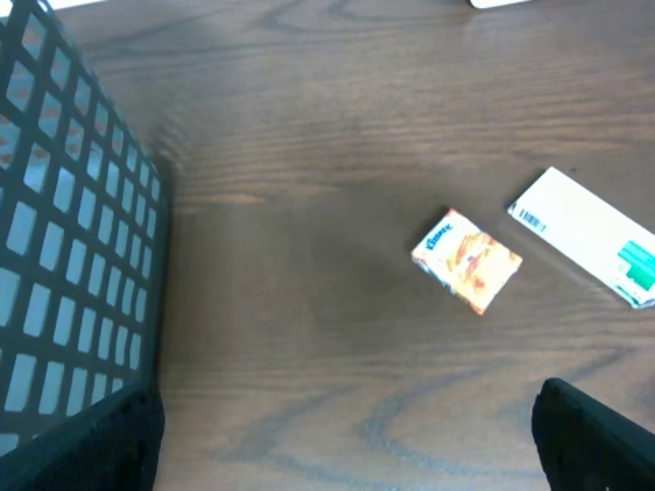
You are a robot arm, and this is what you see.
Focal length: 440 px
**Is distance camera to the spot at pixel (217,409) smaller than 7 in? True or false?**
false

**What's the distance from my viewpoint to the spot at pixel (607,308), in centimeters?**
34.9 cm

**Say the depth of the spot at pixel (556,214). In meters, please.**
0.358 m

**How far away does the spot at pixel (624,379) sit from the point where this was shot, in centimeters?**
32.7 cm

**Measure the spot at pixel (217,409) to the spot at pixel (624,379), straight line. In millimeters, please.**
323 mm

